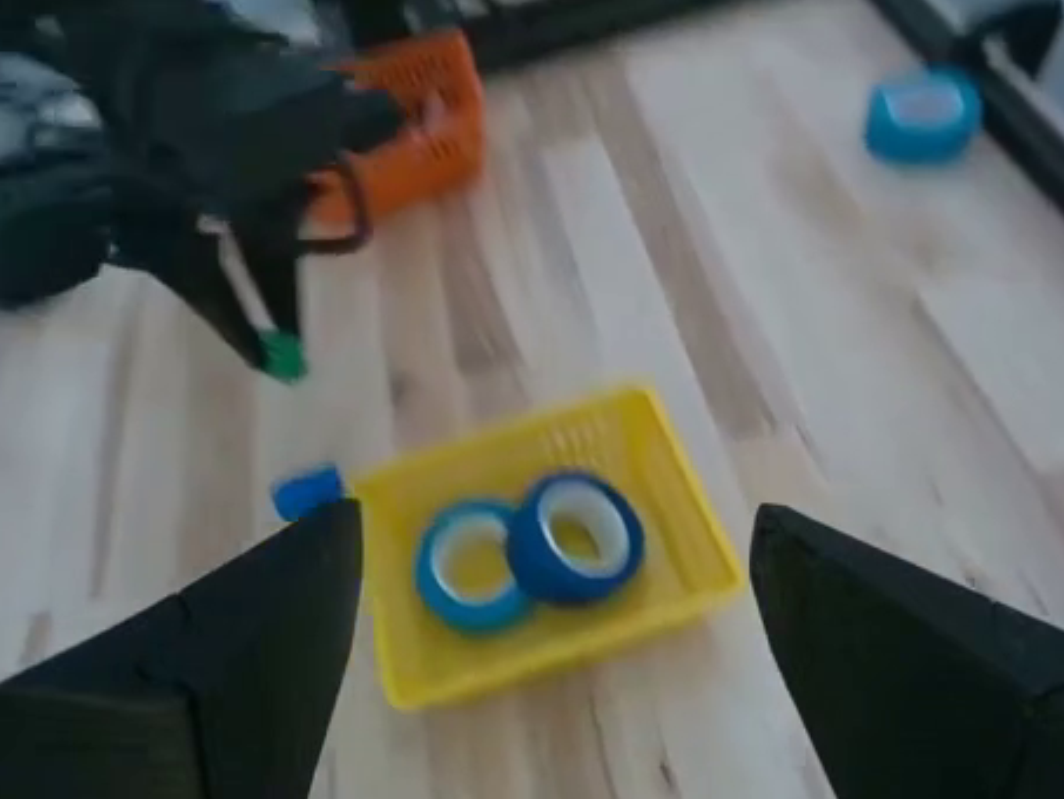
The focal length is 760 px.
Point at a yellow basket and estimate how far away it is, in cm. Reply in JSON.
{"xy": [604, 435], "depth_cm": 38.0}
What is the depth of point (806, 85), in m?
0.536
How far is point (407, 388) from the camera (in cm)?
46.3
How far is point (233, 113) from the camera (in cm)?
24.4
